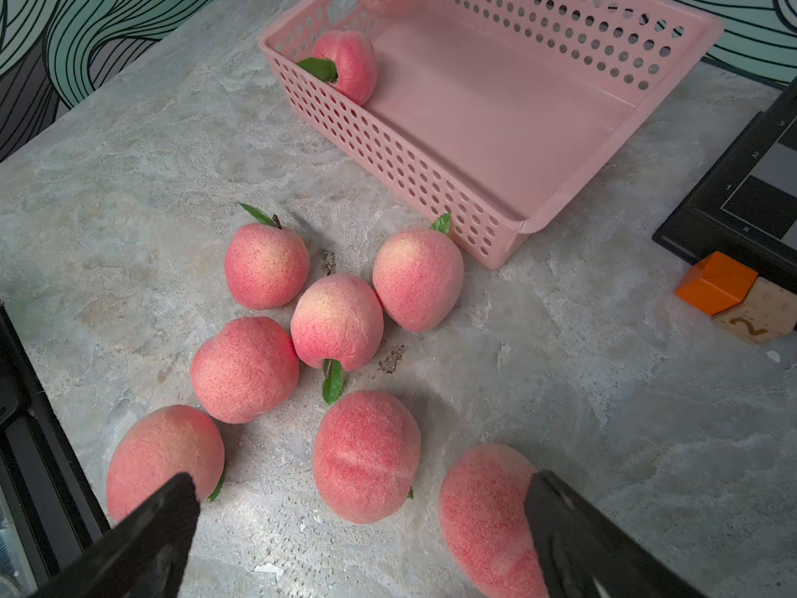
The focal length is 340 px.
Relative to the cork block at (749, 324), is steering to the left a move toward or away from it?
away from
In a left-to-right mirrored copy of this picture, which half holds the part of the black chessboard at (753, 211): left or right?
left
